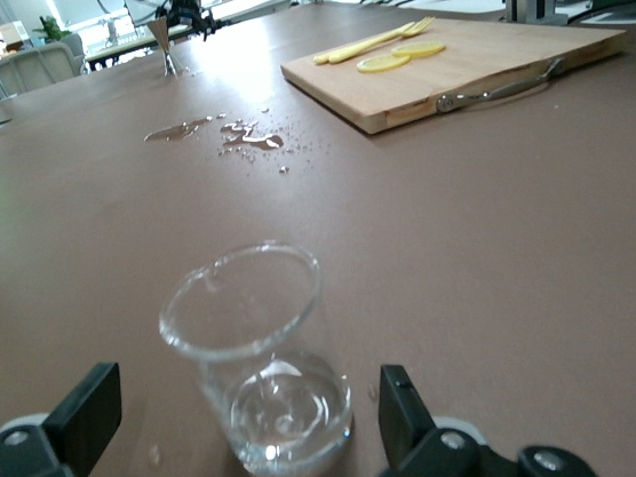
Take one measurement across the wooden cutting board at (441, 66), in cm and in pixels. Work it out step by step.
Real span ≈ 25.6 cm
Opposite edges: (318, 99), (585, 28)
Apparent span = sqrt((585 - 318)^2 + (99 - 28)^2) = 276 px
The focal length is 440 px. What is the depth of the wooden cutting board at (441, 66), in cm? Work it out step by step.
Distance from the camera = focal length * real span / apparent span = 440 * 25.6 / 276 = 40.8 cm
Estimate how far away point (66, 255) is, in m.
0.324
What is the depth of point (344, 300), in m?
0.204
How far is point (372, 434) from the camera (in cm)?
14.5
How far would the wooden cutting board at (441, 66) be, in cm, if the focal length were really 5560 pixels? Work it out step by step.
Distance from the camera = focal length * real span / apparent span = 5560 * 25.6 / 276 = 515.7 cm
